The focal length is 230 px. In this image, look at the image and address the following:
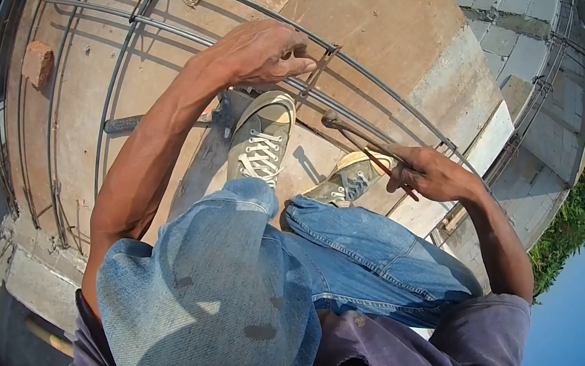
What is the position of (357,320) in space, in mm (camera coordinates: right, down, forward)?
(74, 164, 232)

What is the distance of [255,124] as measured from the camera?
0.39 m

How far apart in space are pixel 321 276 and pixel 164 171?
11.08 inches

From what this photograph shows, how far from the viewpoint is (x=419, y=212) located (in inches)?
26.82

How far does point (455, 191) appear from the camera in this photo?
9.43 inches

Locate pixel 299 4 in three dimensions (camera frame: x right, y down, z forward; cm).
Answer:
(0.7, -29.6, 30.0)

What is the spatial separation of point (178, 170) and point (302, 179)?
0.917 feet

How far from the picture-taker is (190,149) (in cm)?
43.6

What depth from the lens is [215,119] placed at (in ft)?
1.29

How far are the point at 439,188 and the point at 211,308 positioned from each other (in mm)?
279

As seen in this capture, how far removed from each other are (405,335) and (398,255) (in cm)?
17.3

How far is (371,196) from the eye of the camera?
59.3 centimetres

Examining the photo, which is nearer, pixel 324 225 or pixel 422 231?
pixel 324 225

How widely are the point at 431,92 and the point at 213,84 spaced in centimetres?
47.1

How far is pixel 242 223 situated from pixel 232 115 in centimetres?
29.1

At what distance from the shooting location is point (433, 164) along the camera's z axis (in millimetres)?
254

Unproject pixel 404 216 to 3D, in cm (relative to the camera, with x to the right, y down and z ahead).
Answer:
(36.2, 11.2, 68.4)

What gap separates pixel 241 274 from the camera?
0.11m

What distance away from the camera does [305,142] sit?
1.540 ft
